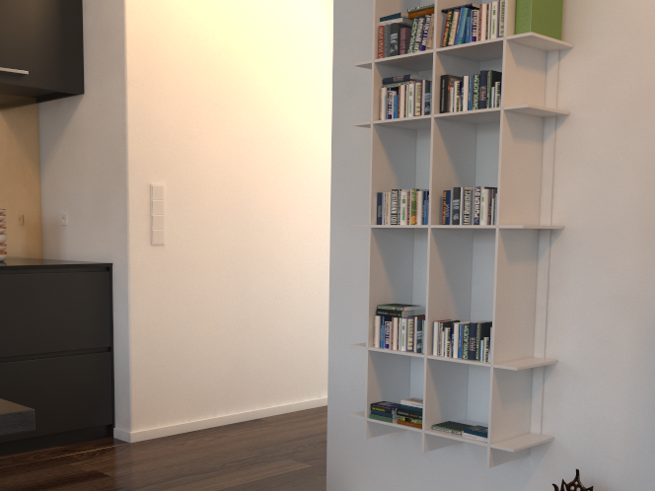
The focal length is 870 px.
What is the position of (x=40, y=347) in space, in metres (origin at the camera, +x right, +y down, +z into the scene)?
(-1.35, 0.48, 4.03)

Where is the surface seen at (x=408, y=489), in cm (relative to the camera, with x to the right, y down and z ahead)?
(29, 86, 302)

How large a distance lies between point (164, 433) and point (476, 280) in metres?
2.18

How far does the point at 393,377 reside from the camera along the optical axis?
2.95m

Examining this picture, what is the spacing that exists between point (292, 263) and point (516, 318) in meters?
2.53

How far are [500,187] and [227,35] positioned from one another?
2.53 m

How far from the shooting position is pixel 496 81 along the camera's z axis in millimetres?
2606

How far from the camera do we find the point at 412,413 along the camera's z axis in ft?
8.97

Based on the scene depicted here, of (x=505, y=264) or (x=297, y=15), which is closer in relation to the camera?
(x=505, y=264)

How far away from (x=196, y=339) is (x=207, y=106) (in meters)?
1.20

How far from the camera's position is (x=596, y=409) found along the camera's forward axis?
255cm

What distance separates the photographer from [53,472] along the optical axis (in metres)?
3.66

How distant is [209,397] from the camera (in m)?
4.59

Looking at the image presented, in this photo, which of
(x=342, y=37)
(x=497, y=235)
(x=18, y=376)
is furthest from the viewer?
(x=18, y=376)

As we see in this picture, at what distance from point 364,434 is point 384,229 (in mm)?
681

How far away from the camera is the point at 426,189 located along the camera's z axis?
9.17 ft

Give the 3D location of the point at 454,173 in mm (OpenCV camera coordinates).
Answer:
(389, -220, 2759)

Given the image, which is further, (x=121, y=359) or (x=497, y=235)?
(x=121, y=359)

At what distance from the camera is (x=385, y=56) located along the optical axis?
9.26 ft

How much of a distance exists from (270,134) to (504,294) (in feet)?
8.45

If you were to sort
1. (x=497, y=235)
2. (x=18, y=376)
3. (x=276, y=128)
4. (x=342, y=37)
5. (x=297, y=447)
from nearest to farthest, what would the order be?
(x=497, y=235) → (x=342, y=37) → (x=18, y=376) → (x=297, y=447) → (x=276, y=128)

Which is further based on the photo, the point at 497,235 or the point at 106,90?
the point at 106,90

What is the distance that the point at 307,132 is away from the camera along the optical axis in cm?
508
